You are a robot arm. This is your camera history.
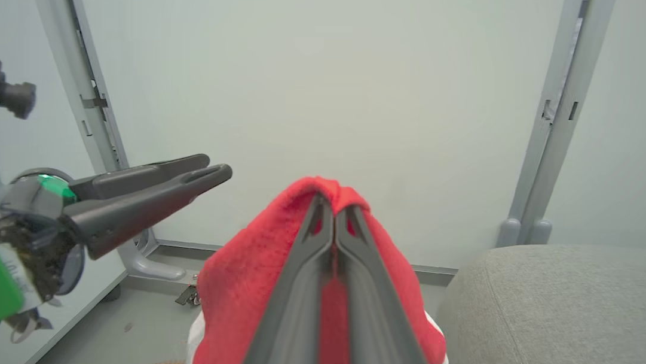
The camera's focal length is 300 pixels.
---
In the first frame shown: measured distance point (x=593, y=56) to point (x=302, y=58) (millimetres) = 530
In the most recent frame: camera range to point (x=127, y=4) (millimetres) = 583
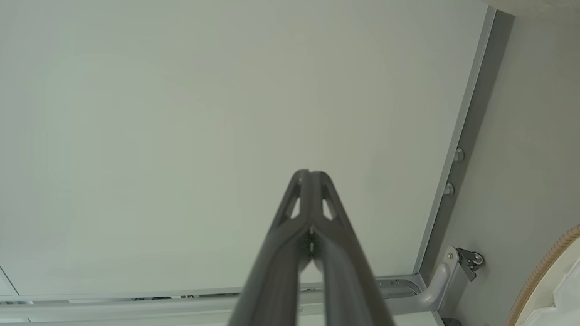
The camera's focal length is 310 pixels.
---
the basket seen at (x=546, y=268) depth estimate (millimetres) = 378
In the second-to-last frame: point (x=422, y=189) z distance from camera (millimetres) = 656
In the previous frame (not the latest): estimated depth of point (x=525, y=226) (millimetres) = 645
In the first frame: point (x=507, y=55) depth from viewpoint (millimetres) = 519
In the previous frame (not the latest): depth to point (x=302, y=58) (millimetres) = 579
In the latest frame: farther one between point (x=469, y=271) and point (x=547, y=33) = point (x=469, y=271)
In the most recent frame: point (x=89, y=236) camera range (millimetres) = 779
